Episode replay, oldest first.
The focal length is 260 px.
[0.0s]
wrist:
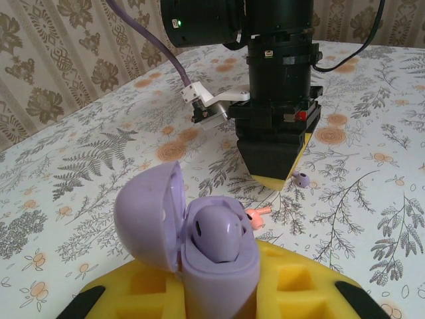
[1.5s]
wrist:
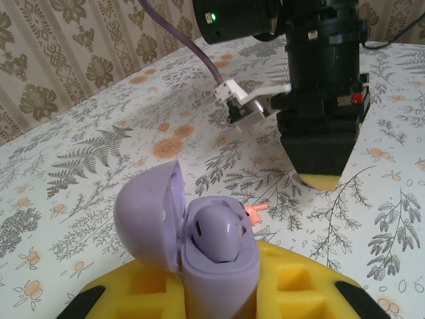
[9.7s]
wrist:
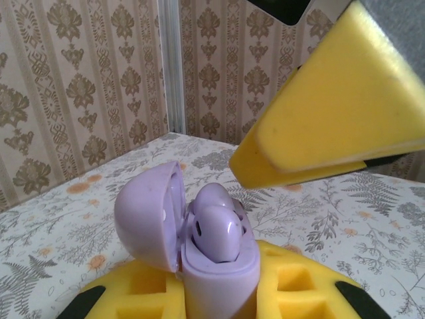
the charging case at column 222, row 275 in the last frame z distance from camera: 2.3 inches
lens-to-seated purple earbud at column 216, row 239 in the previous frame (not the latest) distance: 2.4 inches
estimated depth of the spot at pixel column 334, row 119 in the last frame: 2.4 inches
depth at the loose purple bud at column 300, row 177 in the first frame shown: 11.1 inches
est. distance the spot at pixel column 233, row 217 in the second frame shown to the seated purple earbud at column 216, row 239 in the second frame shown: 0.3 inches
